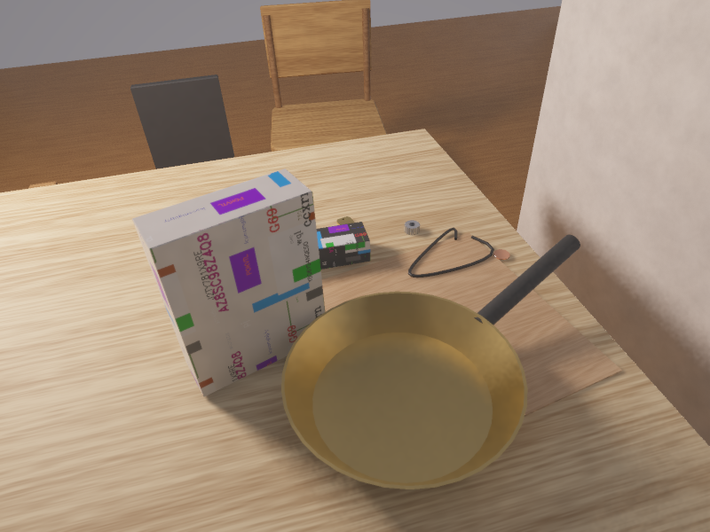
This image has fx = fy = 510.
Operator: If I'm looking through this camera, how far away is the gear at [412, 227] in cm?
Robot: 76.0 centimeters.
Operator: If you stretched a string from the box at [237, 274] straight to the gear at [412, 227], how long would it be in cm?
Robot: 34.5 centimeters.
Operator: need distance the pan at [411, 384] to pixel [497, 410]
(in cm)
Robot: 9.2 centimeters.
Operator: Please estimate how far pixel [493, 292] lies from pixel [555, 170]. (in cm)
Robot: 56.8 centimeters.
Operator: how far between pixel [528, 204] and pixel [229, 340]
(in cm)
Robot: 92.9 centimeters.
Operator: Along the viewing direction, how far away is the pan at [411, 384] in cm?
Robot: 54.4 centimeters.
Operator: How far away from the viewer does pixel [493, 292] sit in cm?
Robot: 65.7 centimeters.
